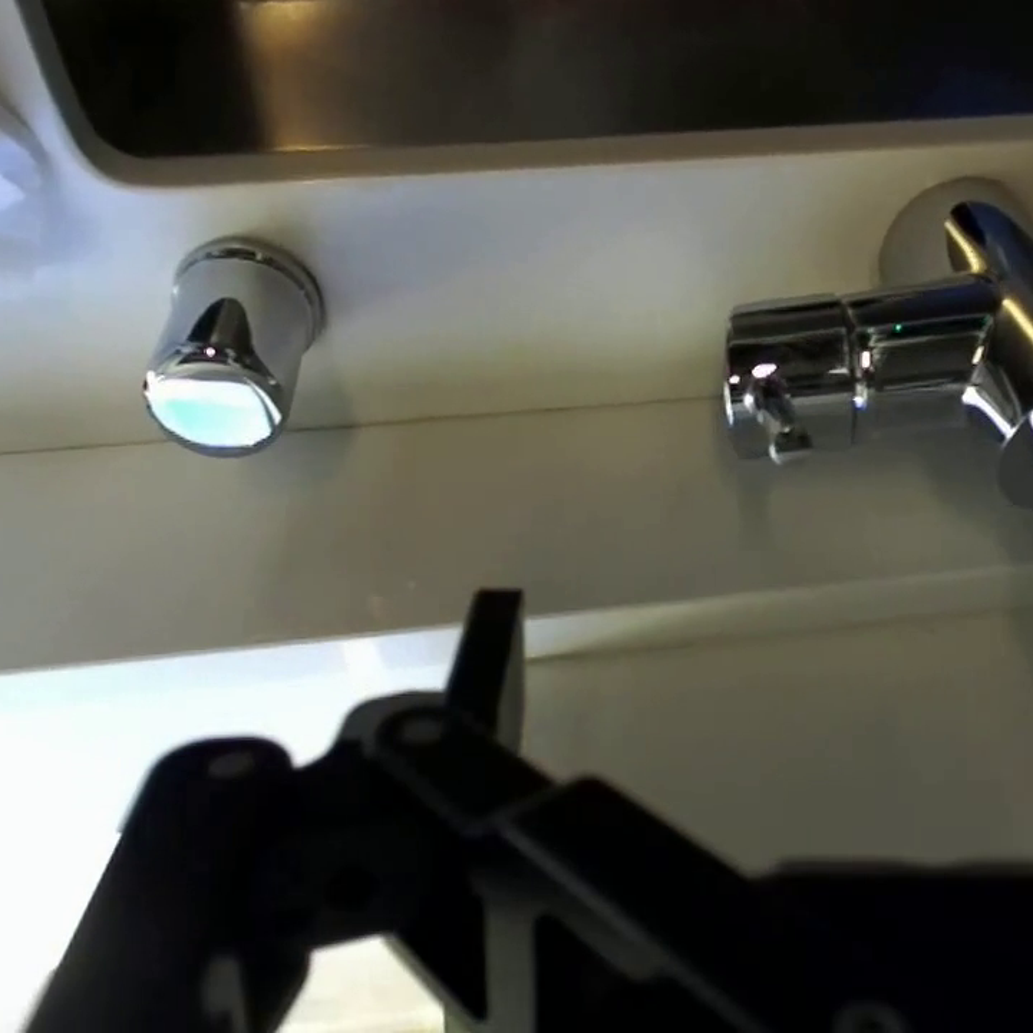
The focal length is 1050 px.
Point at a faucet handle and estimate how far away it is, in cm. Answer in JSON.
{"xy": [788, 382], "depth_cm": 31.2}
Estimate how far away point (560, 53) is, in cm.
42.8
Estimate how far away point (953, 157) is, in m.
0.35
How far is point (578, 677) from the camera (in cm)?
34.3
